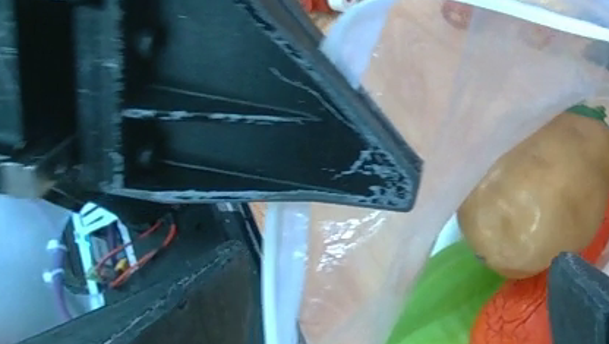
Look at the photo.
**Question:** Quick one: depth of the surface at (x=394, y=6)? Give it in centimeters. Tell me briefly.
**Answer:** The surface at (x=394, y=6) sits 17.5 cm from the camera.

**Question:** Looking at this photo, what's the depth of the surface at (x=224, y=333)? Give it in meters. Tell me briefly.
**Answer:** From the viewpoint of this photo, the surface at (x=224, y=333) is 0.136 m away.

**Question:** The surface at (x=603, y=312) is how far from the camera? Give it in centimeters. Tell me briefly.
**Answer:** In camera coordinates, the surface at (x=603, y=312) has a depth of 9.3 cm.

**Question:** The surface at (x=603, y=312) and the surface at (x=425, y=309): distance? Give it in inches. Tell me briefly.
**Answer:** Straight-line distance, the surface at (x=603, y=312) to the surface at (x=425, y=309): 8.4 in.

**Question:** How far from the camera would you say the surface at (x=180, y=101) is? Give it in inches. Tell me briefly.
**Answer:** From the viewpoint of this photo, the surface at (x=180, y=101) is 6.6 in away.

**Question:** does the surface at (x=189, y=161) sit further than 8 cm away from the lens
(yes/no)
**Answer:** Yes

